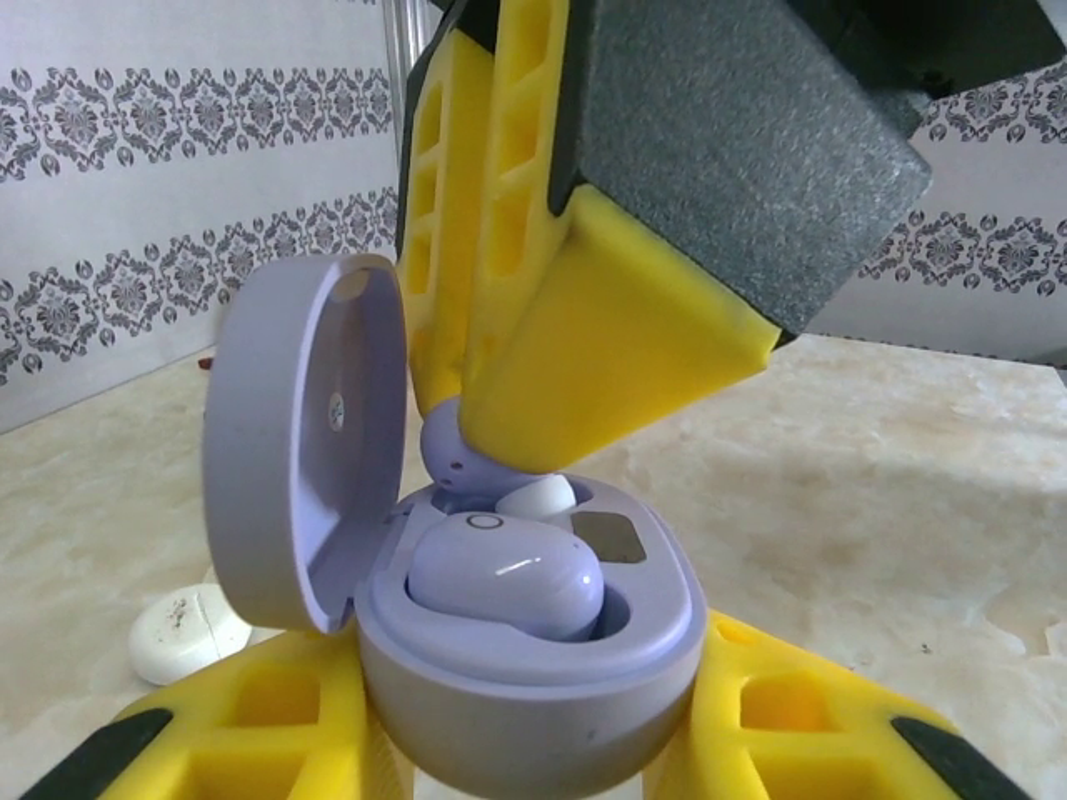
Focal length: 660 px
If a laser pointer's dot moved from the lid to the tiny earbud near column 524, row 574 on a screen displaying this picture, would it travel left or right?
right
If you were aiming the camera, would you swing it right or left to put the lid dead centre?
left
